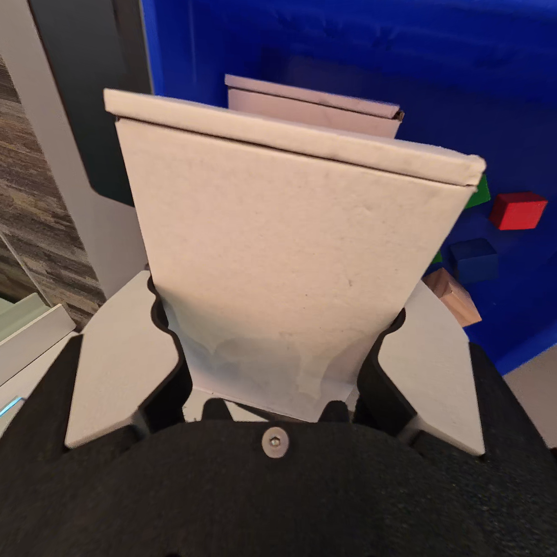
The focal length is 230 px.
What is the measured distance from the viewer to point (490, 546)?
3.8cm

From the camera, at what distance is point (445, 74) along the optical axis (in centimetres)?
13.3

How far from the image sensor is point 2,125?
125.0 cm

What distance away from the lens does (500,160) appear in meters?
0.164

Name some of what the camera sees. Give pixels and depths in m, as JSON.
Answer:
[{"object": "red cube", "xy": [517, 210], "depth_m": 0.161}, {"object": "blue bin", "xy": [392, 60], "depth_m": 0.130}, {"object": "dark blue cube", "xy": [474, 260], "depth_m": 0.185}, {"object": "closed white box", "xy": [289, 247], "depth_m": 0.081}, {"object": "pale wooden cube", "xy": [452, 296], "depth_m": 0.194}]

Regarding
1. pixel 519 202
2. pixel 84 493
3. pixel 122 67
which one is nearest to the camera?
pixel 84 493

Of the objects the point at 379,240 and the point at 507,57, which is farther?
the point at 507,57

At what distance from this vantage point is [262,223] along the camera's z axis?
7.8 cm

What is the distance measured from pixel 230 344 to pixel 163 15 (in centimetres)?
15.0

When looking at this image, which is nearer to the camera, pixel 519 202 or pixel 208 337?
pixel 208 337

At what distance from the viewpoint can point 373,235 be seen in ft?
0.241

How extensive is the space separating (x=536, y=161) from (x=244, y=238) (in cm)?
21.3

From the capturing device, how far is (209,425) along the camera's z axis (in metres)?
0.052

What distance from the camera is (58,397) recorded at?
6.0 cm

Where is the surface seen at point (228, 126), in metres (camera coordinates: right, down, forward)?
(-0.014, -0.041, 0.064)

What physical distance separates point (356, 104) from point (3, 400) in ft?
11.436

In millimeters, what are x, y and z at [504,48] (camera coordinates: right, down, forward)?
(88, -90, 91)

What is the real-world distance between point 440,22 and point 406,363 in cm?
12.1
